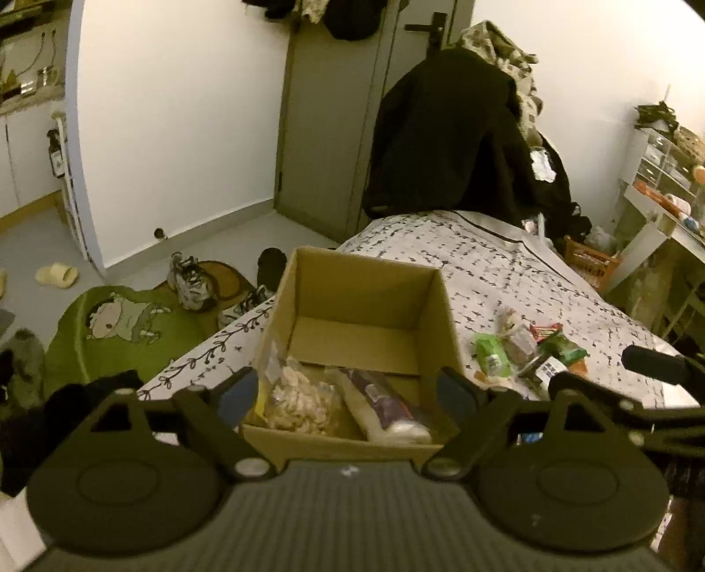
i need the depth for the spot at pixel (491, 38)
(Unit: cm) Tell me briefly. 55.6 cm.
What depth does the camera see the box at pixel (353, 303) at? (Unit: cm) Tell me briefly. Estimated at 37.2 cm.
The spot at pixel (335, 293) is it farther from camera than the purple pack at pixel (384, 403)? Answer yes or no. Yes.
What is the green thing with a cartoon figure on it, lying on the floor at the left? A floor mat
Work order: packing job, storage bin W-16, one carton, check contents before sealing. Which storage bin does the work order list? W-16
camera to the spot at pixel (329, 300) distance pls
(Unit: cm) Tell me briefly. Roughly 37.2 cm from the viewpoint.
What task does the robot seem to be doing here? Packing snacks into a box
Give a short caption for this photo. Robot gripper over a bed in a cluttered room
